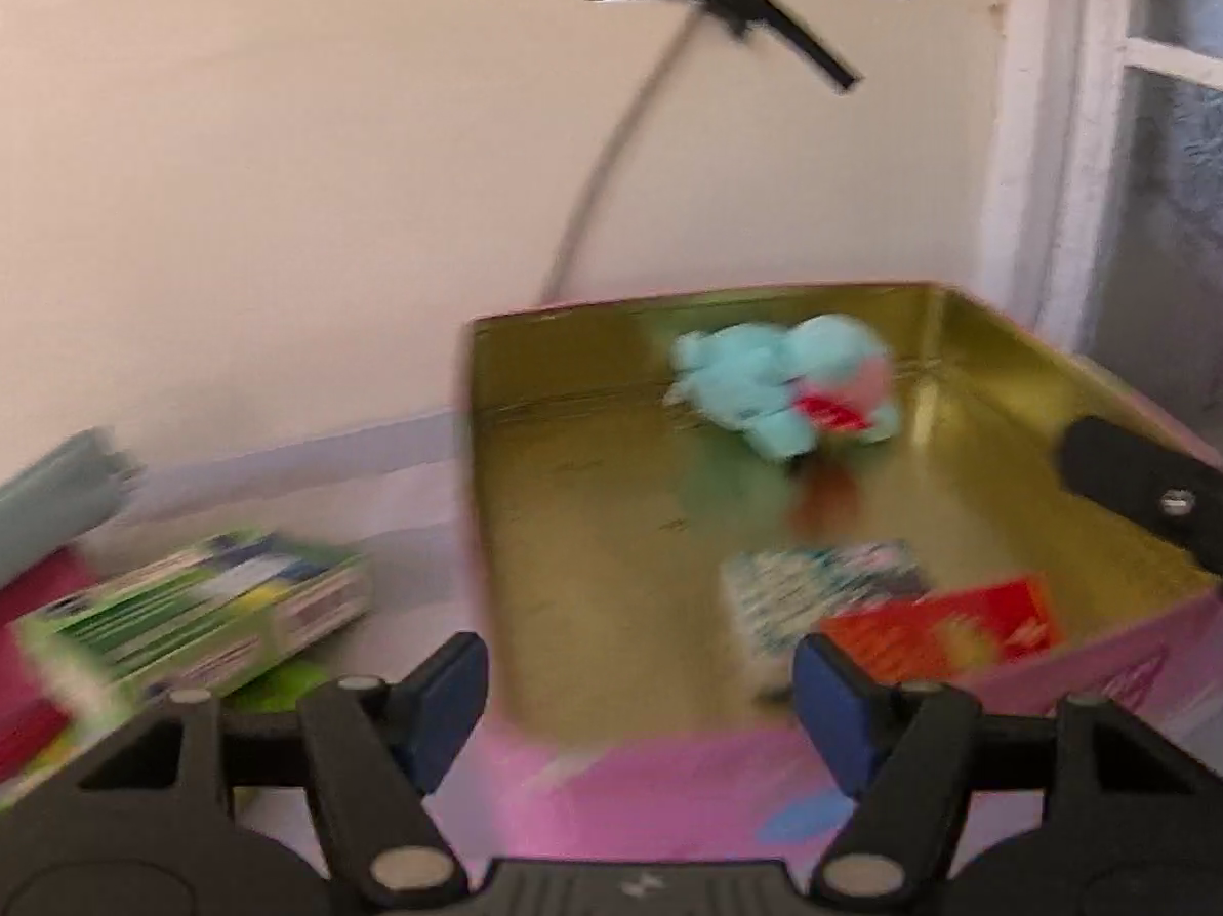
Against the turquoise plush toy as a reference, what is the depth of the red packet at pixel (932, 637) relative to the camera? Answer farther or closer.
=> Closer
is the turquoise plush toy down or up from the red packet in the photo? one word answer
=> Up
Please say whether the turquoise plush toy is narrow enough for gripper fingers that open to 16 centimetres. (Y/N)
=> Y
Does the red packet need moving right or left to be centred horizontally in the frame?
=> Left
